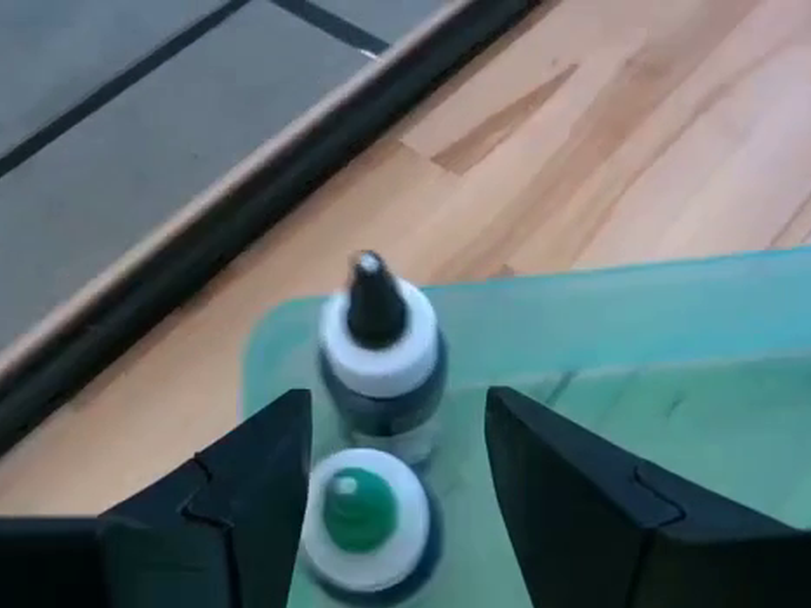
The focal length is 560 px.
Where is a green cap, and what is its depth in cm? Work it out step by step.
Pixel: (360, 502)
Opposite edges: (360, 469), (360, 551)
Apparent span = 551 - 469 = 82 px
Real span: about 1.5 cm
Depth = focal length * real span / apparent span = 560 * 1.5 / 82 = 10.2 cm
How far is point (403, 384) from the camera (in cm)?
13.1
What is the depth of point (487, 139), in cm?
28.3
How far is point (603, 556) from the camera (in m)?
0.064
